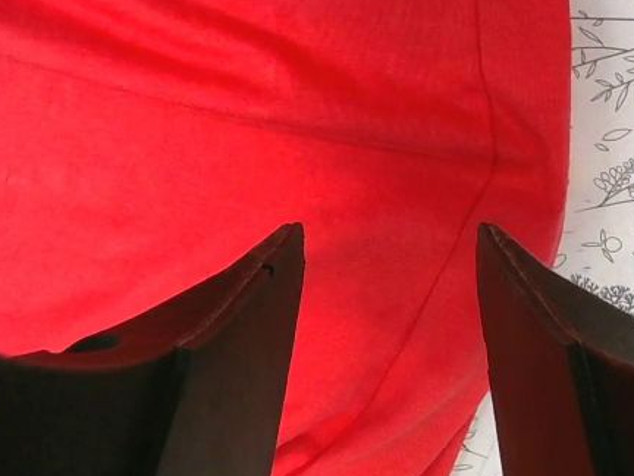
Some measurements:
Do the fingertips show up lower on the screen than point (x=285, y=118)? yes
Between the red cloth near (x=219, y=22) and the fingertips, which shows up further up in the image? the red cloth near (x=219, y=22)
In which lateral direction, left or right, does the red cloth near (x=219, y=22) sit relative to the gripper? left
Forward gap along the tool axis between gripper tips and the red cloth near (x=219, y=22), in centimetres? 8.3 cm
